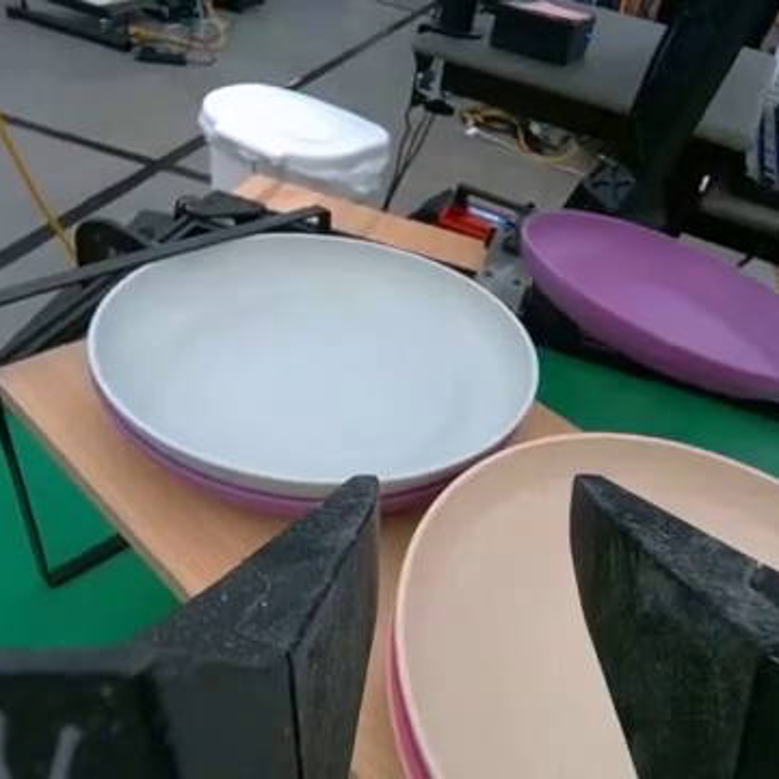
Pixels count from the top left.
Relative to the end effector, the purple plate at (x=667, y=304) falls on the right.
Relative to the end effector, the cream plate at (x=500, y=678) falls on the right.
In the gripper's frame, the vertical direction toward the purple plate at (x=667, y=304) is down.
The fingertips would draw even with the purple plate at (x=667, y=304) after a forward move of 35.0 cm.
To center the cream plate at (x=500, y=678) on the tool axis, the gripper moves 1.8 cm to the right and 11.4 cm down.
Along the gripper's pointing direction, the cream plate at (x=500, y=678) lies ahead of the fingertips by 9.2 cm.
